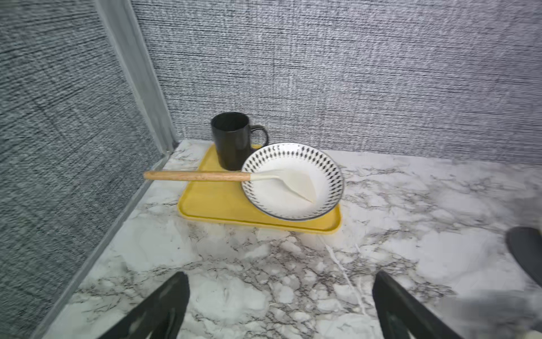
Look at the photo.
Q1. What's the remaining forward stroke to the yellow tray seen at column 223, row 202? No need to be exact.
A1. Along the tool axis, the yellow tray seen at column 223, row 202 sits beyond the tool tip by 24 cm.

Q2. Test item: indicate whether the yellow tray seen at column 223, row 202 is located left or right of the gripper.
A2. Compared with the jaws, the yellow tray seen at column 223, row 202 is off to the left.

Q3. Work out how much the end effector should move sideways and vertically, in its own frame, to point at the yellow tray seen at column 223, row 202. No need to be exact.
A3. To line the gripper up with the yellow tray seen at column 223, row 202 in its own frame, it should move 10 cm left and 12 cm down.

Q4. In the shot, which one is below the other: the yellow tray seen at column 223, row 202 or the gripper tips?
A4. The gripper tips appear below the yellow tray seen at column 223, row 202 in the shot.

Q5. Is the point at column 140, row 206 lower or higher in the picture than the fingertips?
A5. In the picture, the point at column 140, row 206 appears higher than the fingertips.

